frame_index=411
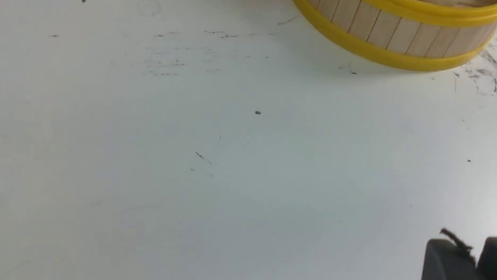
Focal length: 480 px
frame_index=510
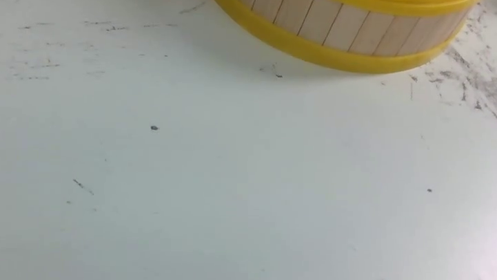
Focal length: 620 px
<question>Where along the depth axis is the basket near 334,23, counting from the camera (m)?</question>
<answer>0.419 meters</answer>
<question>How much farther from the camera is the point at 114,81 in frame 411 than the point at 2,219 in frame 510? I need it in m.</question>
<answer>0.066 meters</answer>
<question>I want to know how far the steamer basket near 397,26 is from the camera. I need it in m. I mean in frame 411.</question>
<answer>0.395 meters</answer>
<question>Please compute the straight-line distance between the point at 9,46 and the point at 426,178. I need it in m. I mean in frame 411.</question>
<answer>0.332 meters</answer>
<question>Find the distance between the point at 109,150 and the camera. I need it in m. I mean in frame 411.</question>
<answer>0.336 meters</answer>
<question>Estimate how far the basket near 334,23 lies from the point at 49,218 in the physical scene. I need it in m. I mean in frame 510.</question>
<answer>0.222 meters</answer>
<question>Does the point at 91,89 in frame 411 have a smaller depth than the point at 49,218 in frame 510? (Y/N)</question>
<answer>N</answer>
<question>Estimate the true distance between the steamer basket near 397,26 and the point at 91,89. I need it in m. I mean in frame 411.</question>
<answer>0.248 meters</answer>
